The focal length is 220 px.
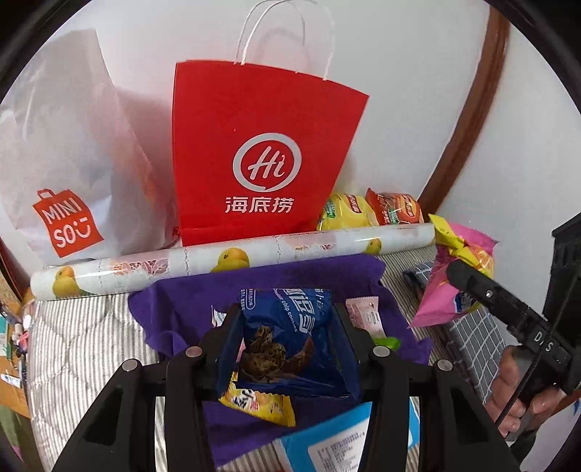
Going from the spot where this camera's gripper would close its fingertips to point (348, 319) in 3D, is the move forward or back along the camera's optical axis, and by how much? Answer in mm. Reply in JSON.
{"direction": "back", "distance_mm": 30}

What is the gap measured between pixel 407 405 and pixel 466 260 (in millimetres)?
138

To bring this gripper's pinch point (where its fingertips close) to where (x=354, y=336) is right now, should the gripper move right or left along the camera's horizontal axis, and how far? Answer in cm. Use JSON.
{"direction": "right", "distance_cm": 2.9}

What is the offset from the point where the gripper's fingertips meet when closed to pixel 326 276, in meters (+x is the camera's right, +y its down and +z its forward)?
(0.062, 0.002, 0.212)

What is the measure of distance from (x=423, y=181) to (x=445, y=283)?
61.0 cm

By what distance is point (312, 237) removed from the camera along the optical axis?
1.085 feet

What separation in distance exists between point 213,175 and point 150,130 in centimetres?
15.8

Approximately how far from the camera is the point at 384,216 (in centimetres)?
48.2

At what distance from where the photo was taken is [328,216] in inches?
15.86

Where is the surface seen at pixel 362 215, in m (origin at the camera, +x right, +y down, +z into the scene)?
(0.159, -0.077, 0.445)

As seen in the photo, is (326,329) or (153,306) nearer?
(326,329)

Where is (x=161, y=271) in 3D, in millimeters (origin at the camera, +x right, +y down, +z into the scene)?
(-155, 23, 243)

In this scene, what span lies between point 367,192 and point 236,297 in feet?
1.38

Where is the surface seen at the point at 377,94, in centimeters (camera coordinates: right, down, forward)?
(18.1, -31.7, 34.0)

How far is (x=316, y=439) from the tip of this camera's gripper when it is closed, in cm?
13.9

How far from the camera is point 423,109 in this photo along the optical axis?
38.4 centimetres

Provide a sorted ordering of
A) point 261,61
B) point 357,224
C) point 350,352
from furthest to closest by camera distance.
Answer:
1. point 357,224
2. point 261,61
3. point 350,352

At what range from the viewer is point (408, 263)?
451mm

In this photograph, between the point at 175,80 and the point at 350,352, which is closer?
the point at 350,352

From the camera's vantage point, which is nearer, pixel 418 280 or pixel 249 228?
pixel 249 228

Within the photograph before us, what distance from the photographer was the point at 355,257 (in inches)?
14.23

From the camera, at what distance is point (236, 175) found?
256mm

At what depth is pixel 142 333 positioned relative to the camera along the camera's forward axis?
8.99 inches

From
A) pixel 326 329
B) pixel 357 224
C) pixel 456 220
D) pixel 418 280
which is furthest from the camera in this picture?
pixel 456 220

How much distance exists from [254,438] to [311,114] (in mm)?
346

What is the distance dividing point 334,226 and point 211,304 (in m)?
0.26

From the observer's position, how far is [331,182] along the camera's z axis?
0.31 m
